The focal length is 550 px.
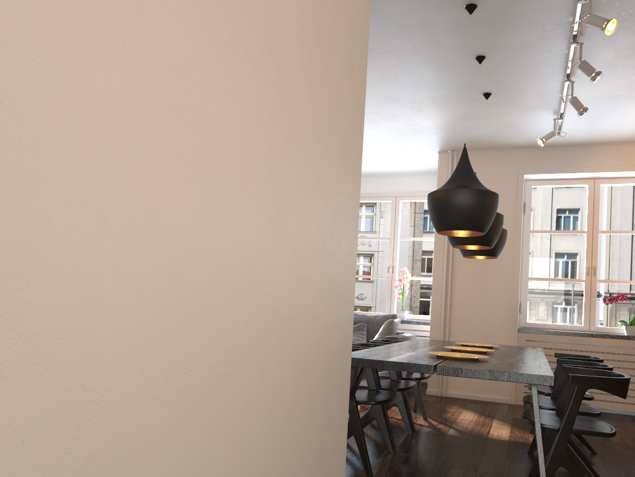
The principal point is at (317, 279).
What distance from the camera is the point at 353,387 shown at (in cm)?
301

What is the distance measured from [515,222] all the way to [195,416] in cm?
586

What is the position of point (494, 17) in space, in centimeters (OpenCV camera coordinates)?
(110, -163, 342)

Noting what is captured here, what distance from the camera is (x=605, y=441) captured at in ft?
14.1

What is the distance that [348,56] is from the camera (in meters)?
1.20

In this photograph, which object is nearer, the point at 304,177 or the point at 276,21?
the point at 276,21

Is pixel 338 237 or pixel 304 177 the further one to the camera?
pixel 338 237

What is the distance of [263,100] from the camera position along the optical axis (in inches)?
32.8

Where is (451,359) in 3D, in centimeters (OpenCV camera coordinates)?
(75, 45, 307)

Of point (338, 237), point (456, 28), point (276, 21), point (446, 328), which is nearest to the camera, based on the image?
point (276, 21)

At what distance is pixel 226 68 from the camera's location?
2.40ft

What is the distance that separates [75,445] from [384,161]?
6673 mm

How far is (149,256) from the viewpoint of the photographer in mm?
598

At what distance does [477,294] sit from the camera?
240 inches

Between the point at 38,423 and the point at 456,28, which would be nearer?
the point at 38,423

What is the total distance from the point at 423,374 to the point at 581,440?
1.25 metres

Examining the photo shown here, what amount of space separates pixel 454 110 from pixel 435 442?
2950 mm

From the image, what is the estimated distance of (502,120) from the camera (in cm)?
522

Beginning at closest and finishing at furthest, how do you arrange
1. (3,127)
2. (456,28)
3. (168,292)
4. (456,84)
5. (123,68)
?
(3,127)
(123,68)
(168,292)
(456,28)
(456,84)

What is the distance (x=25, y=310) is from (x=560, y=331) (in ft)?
19.8

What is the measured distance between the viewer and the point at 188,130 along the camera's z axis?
657mm

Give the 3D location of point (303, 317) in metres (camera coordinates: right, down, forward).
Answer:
(-0.03, 0.07, 1.02)

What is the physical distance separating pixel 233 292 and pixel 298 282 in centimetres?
23
